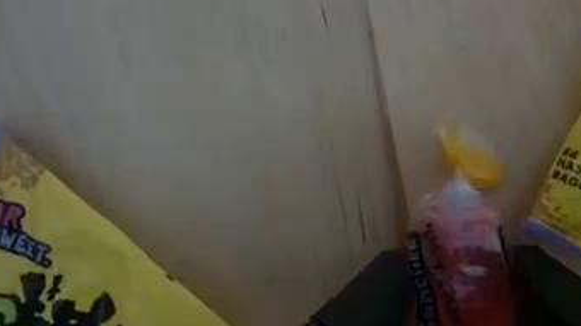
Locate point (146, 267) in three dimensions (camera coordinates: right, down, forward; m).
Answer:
(-0.024, 0.018, 0.101)

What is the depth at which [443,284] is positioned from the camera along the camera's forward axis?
93mm

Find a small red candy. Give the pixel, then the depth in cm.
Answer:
[457,265], 9.2 cm

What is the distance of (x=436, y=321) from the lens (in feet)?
0.304

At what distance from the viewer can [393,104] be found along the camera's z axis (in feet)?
0.348

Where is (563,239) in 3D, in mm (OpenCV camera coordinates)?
(50, 14, 96)

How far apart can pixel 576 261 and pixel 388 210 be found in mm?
37

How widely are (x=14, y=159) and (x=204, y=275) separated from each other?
1.53 inches

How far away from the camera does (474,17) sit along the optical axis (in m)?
0.104

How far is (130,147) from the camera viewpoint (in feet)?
0.368

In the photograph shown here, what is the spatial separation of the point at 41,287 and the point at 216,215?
0.031 m

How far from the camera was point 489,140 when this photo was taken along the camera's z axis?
104 millimetres

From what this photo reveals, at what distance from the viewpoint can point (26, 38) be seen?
4.51 inches

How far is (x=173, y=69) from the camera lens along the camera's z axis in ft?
0.365

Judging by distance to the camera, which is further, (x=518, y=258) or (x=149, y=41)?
(x=149, y=41)
